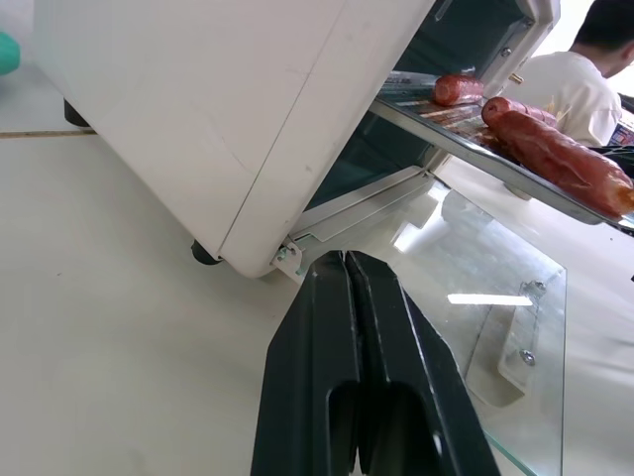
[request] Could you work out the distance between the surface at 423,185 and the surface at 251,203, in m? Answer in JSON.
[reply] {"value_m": 0.263}
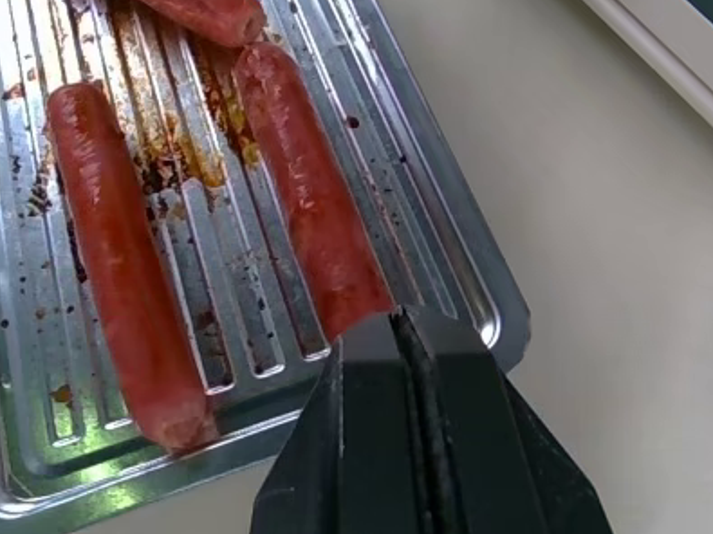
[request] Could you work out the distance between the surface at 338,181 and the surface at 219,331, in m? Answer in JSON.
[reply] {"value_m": 0.051}
